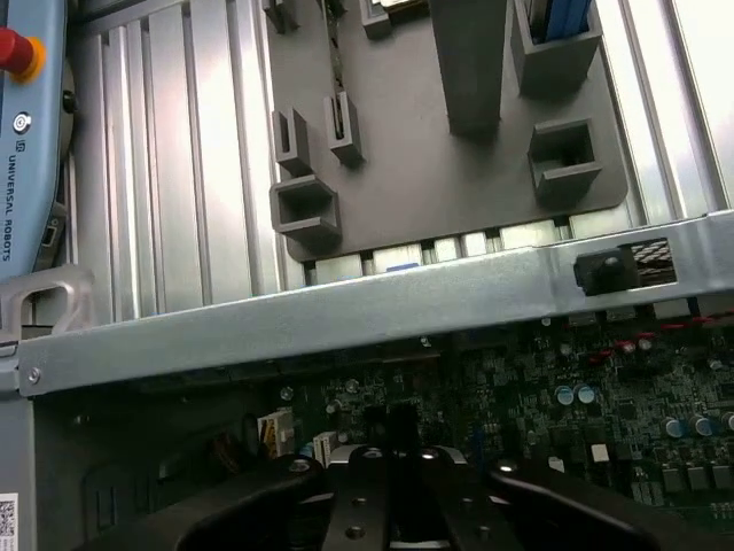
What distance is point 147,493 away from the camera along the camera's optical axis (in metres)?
0.180

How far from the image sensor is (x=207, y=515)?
0.082 metres

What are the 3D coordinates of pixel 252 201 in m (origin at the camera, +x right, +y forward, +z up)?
(-0.080, 0.319, 0.056)

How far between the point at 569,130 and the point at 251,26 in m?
0.249

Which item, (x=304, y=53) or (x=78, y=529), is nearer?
(x=78, y=529)

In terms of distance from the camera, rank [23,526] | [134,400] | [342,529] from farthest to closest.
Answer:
[134,400]
[23,526]
[342,529]

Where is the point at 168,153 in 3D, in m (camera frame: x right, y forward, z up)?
(-0.151, 0.343, 0.098)

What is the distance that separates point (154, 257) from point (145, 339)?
8.95 inches

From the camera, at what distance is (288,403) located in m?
0.274

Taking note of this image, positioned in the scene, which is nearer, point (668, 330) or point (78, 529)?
point (78, 529)

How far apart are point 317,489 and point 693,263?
0.095 meters

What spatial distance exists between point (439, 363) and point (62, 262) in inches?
12.04

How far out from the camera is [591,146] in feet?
0.737

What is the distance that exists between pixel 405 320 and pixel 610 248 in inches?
1.93

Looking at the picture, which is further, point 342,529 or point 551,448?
point 551,448

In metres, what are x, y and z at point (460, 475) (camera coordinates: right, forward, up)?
(0.021, 0.099, -0.043)

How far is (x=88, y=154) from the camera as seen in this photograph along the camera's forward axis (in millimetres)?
364

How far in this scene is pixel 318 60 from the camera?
0.315 m

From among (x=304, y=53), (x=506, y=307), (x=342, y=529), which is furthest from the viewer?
(x=304, y=53)

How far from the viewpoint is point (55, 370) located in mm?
136

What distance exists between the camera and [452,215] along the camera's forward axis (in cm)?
27.6

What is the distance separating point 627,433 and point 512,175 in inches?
6.06

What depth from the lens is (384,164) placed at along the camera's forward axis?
292 millimetres
